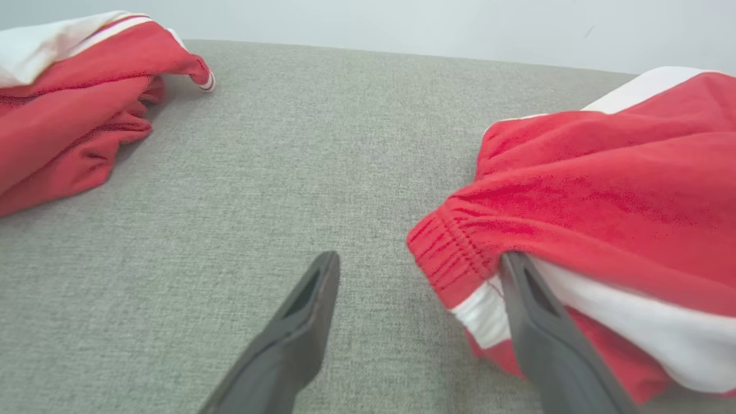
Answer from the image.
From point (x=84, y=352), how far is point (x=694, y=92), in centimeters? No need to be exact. 31 cm
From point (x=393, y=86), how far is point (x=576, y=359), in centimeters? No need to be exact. 29 cm
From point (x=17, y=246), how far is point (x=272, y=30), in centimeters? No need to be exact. 50 cm
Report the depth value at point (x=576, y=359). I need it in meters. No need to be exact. 0.07 m
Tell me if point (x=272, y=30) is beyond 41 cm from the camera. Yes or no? yes
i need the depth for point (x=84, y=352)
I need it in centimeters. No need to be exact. 16 cm
